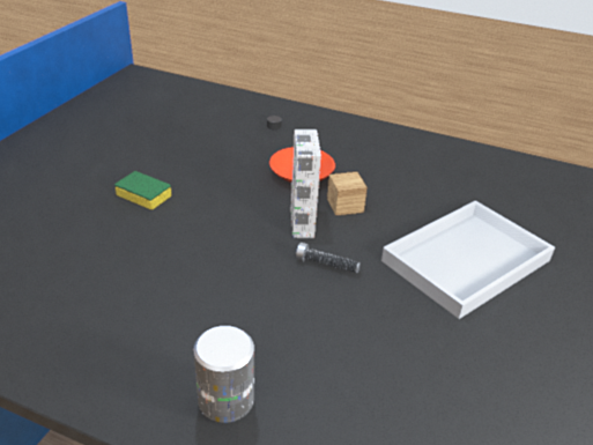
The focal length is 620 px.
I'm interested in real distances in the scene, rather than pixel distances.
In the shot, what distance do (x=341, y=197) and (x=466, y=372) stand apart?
1.352ft

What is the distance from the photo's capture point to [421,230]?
3.616 ft

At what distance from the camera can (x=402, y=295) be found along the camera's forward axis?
3.306 feet

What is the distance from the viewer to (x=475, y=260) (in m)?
1.084

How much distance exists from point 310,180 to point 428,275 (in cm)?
25.6

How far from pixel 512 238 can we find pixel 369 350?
404 millimetres

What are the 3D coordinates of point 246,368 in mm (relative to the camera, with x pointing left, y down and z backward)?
(61, 178, -749)

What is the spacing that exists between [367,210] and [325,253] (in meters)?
0.188

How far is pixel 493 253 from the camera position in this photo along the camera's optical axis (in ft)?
3.614

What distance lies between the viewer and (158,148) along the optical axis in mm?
1351

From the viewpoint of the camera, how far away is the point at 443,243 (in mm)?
1119

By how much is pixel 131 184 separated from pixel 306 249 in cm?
38.0

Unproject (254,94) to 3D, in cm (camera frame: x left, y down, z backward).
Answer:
(10.7, -32.9, -159.2)

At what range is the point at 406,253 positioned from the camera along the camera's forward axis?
1090 millimetres

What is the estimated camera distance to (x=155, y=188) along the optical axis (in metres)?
1.177

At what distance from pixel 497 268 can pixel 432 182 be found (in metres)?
0.283

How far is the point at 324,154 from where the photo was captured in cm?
130.9

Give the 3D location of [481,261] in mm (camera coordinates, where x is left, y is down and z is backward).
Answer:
(-323, 69, -1082)
